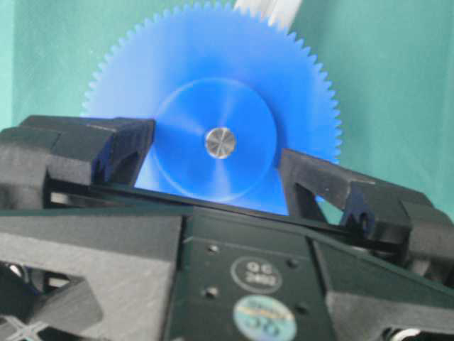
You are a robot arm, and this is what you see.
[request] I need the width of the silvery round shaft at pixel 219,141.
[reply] 12 mm.
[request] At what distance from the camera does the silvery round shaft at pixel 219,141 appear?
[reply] 175 mm.
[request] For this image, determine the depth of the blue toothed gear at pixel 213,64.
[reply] 173 mm.
